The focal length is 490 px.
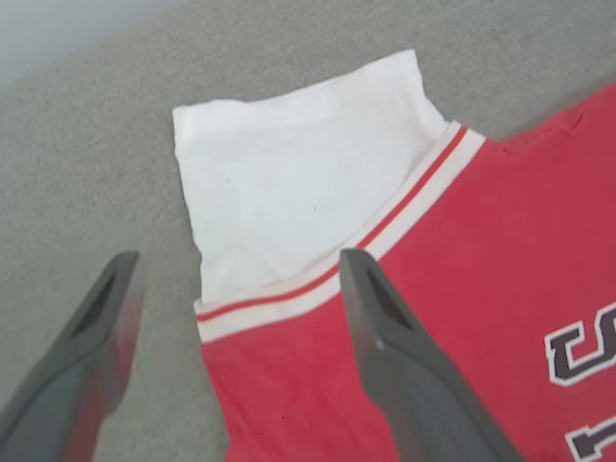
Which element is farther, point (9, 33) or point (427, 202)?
point (9, 33)

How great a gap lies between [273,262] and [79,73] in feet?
0.622

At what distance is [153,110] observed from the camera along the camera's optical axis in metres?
0.294

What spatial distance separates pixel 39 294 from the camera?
0.249 meters

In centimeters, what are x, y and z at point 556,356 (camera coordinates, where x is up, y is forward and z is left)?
(-5.8, 24.8, -11.5)

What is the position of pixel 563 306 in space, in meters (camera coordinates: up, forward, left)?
(-0.036, 0.255, -0.122)

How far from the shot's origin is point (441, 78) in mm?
301

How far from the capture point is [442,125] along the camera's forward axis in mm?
287

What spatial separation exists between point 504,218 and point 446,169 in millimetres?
38

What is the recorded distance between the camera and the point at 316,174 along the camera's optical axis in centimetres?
26.9

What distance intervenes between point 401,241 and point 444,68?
0.120 meters

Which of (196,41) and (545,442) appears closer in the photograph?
(545,442)

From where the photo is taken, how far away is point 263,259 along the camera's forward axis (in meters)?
0.254

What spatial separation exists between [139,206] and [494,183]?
194mm

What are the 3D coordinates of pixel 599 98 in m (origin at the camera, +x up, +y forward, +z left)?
(0.078, 0.297, -0.169)

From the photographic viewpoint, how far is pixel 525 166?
0.279 m

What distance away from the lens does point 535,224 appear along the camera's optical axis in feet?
0.878

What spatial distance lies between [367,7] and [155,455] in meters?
0.295

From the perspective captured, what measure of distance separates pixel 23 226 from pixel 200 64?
0.148 m

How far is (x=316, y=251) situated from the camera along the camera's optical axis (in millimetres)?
256

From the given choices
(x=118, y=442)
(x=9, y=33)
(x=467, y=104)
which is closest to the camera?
(x=118, y=442)

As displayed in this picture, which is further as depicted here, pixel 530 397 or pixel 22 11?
pixel 22 11

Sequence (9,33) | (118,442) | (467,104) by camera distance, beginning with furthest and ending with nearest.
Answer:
(9,33) → (467,104) → (118,442)
